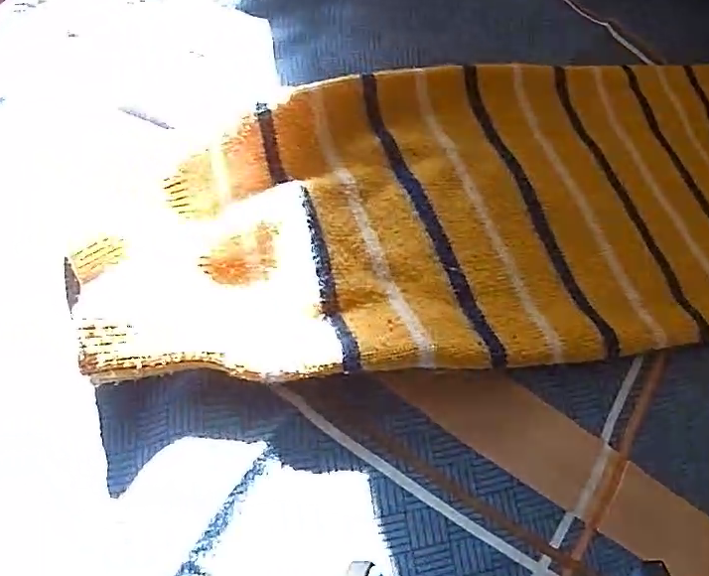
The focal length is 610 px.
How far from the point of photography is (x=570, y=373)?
184 millimetres

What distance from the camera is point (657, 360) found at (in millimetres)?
190

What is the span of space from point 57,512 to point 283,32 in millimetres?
196

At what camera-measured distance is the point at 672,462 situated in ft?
0.57

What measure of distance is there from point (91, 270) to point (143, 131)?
58mm

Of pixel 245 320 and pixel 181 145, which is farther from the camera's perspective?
pixel 181 145

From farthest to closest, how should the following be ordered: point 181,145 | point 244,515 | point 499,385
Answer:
point 181,145 > point 499,385 > point 244,515

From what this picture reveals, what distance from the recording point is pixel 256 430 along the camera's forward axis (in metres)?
0.17

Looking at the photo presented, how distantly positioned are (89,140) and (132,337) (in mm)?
90

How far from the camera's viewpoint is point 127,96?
0.22 metres

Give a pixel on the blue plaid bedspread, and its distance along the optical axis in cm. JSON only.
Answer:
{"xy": [512, 563], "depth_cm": 15.4}

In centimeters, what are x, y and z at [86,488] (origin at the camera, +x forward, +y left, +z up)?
(15.5, 7.8, -5.1)

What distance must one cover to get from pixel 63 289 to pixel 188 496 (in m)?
0.08

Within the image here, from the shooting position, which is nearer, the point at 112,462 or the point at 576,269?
the point at 112,462

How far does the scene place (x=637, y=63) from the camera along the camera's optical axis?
26.2 centimetres

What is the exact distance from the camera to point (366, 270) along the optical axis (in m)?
0.19

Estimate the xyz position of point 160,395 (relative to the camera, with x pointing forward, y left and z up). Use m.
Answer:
(0.169, 0.057, -0.028)

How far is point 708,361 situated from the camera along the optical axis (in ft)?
0.63
